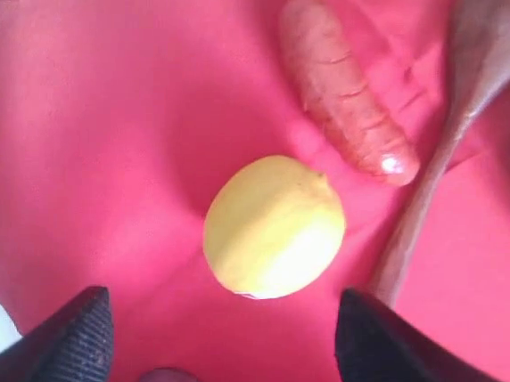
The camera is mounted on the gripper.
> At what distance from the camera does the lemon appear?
about 17.4 centimeters
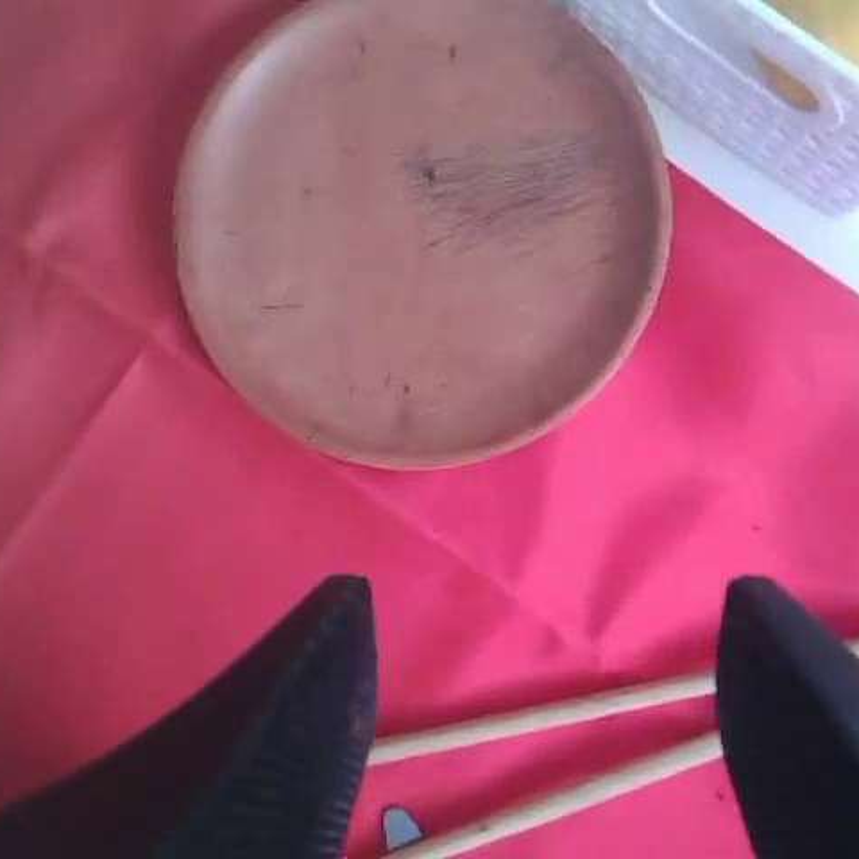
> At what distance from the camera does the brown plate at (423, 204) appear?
about 27.9 centimeters
